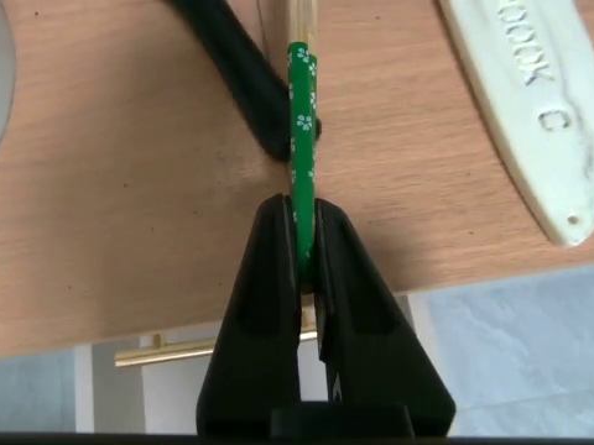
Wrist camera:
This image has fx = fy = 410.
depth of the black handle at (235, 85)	15.4 centimetres
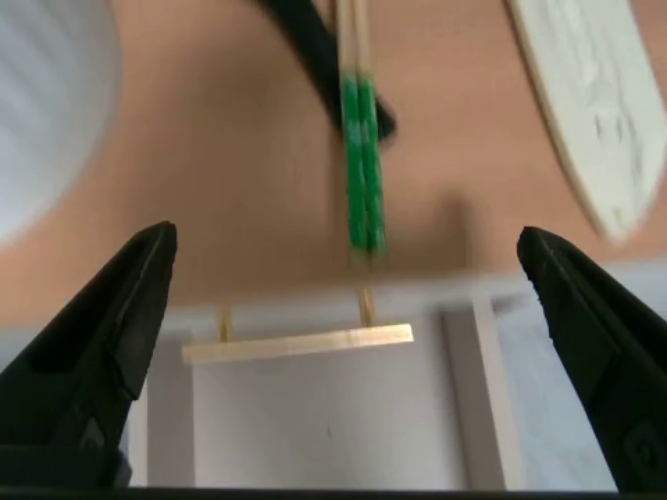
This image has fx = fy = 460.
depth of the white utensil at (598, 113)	20.3 centimetres
